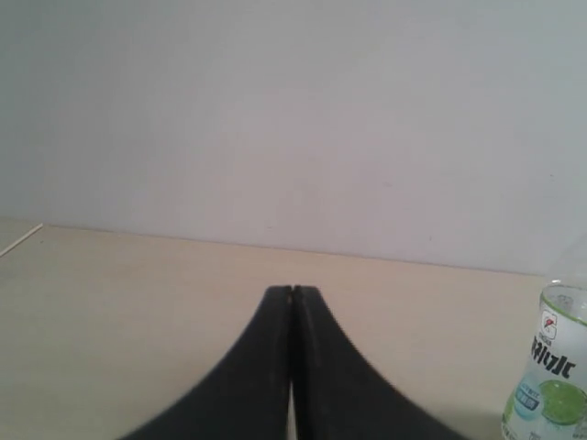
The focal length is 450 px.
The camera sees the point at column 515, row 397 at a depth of 0.379 m.
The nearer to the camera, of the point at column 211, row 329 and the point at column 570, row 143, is the point at column 211, row 329.
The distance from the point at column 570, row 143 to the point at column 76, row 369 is 0.676 m.
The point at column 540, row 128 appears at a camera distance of 0.638 m.
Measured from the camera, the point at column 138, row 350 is 0.457 m away.
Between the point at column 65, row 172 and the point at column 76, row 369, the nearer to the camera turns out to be the point at column 76, row 369.
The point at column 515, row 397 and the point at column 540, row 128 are 0.403 m apart.
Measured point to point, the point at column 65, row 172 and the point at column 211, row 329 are 0.355 m apart.
